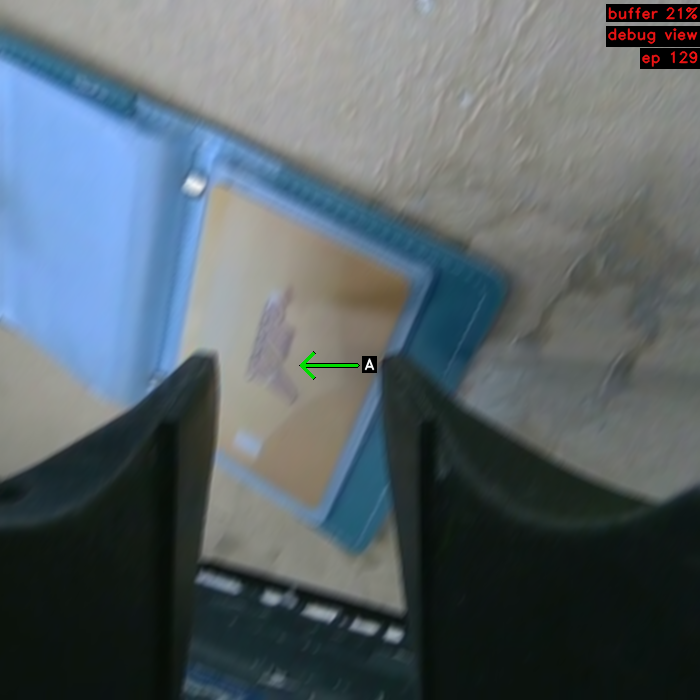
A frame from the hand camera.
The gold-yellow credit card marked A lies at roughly 18.3 centimeters from the camera.
